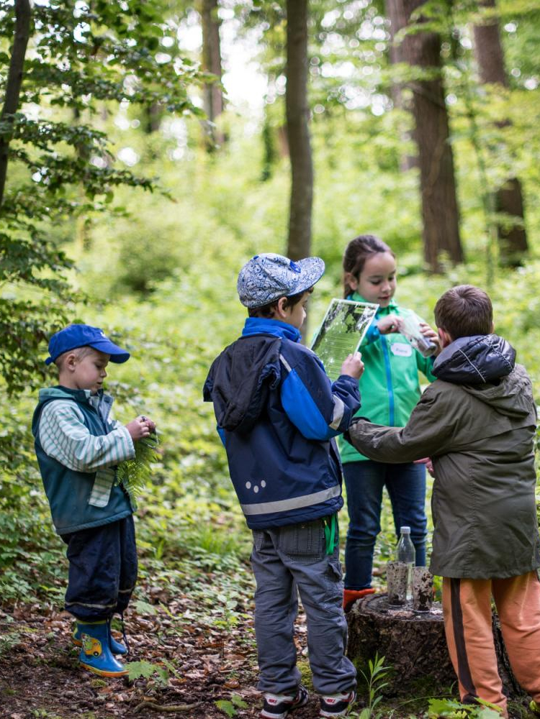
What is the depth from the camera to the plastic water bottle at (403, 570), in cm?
418.8
